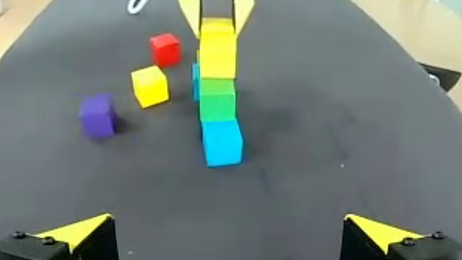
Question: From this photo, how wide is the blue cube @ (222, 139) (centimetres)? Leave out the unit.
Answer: 3.2

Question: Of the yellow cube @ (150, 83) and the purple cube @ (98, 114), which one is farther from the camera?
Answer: yellow cube

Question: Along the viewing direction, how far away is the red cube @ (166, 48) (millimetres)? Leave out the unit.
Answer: 380

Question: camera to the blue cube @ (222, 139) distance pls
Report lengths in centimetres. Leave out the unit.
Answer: 26.1

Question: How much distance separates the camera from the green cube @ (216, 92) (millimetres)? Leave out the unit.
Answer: 260

